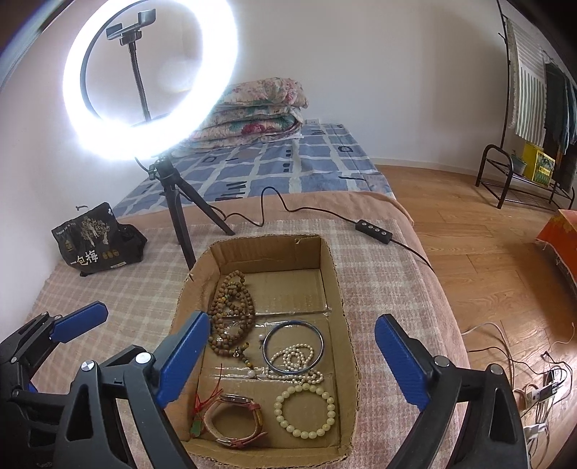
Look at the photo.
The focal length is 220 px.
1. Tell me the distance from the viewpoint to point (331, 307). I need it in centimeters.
25.5 cm
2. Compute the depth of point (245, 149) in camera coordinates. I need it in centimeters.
93.0 cm
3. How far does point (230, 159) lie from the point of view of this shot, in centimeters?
83.1 cm
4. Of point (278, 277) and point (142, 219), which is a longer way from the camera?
point (142, 219)
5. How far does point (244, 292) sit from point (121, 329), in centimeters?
22.6 cm
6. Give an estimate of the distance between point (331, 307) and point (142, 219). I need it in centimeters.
55.6 cm
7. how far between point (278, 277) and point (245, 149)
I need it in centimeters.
81.3 cm
